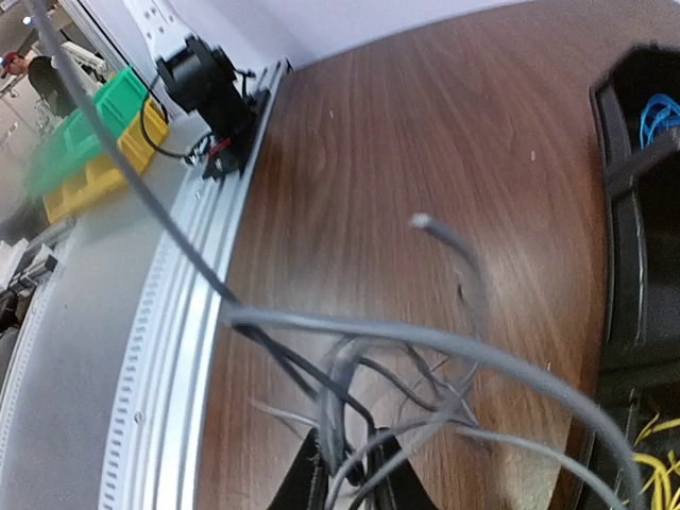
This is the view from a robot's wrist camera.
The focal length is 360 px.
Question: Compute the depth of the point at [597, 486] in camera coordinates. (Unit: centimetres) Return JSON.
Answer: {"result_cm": 10.4}

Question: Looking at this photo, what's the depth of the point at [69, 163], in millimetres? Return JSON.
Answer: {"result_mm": 534}

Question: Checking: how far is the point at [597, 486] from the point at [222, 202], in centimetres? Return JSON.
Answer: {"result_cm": 41.9}

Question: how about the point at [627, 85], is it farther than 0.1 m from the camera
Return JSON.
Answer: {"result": true}

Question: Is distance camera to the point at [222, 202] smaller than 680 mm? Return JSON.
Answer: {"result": true}

